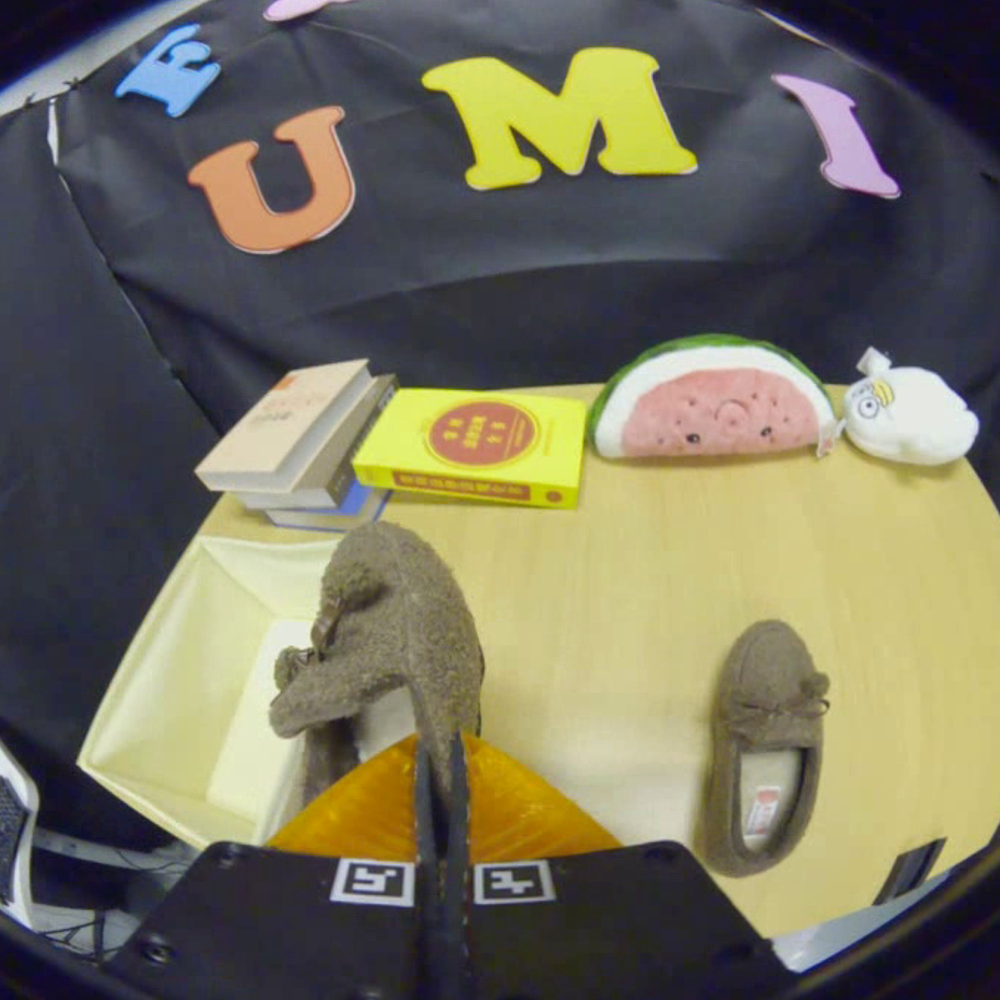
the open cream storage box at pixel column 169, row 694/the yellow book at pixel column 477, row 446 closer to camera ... open cream storage box
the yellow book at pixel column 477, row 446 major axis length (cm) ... 26.3
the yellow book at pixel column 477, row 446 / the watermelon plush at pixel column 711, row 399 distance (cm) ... 27.3
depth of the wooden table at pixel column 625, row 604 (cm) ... 41.2
